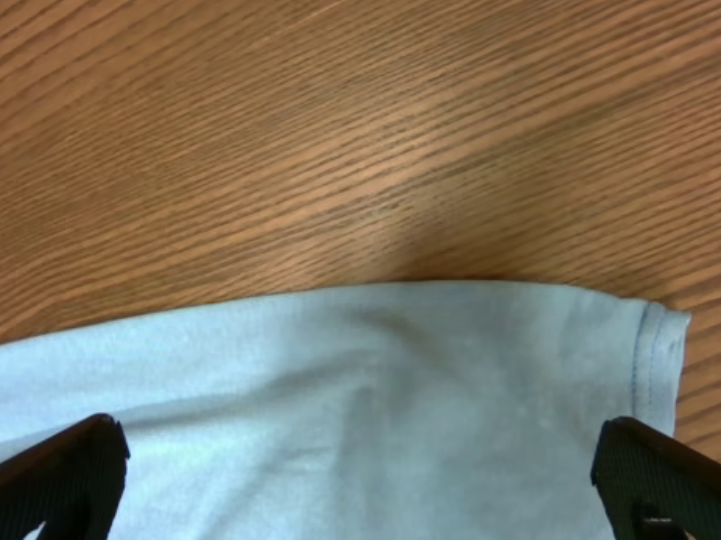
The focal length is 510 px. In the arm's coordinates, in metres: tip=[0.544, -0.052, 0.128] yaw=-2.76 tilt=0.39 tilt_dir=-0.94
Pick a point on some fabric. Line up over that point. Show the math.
Fabric: at (383, 410)
Going straight down, the gripper lands at: (390, 321)
Gap right in the image: about -0.003 m
Gap up in the image: about -0.040 m
Image right, in the arm's axes = (cos(yaw), sin(yaw)) = (cos(-2.76), sin(-2.76)) = (-0.928, -0.372)
Image up, in the arm's axes = (-sin(yaw), cos(yaw)) = (0.372, -0.928)
Move = gap right * image right + gap up * image up = -0.003 * (-0.928, -0.372) + (-0.040) * (0.372, -0.928) = (-0.012, 0.038) m
Target = tip + move = (0.544, -0.052) + (-0.012, 0.038) = (0.532, -0.014) m
Distance to move = sqrt((-0.012)^2 + 0.038^2) = 0.040 m
Lined up already (within 0.02 m)? 0.040 >= 0.02, so no
